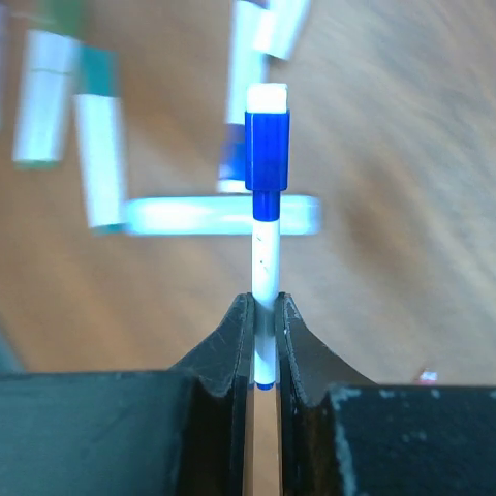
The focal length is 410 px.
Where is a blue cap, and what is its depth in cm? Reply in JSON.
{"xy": [267, 129], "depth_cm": 11.0}
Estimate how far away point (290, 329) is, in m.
0.106
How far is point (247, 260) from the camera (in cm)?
27.3
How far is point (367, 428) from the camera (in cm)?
3.2
